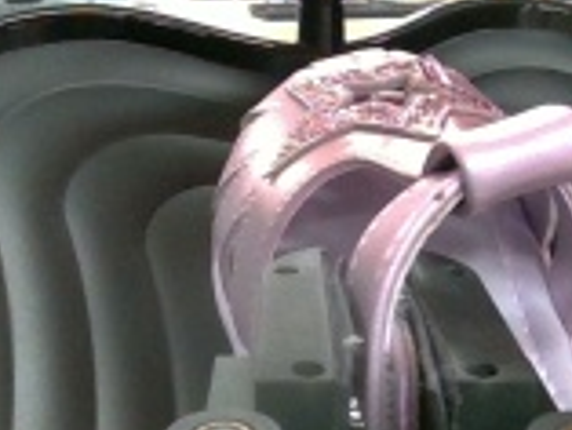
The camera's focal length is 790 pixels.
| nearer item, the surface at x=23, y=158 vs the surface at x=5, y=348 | the surface at x=5, y=348 |
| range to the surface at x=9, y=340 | 7.7 inches |
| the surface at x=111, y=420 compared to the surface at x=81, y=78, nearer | the surface at x=111, y=420 |
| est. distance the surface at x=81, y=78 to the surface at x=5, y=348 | 4.0 inches |
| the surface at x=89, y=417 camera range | 7.2 inches |
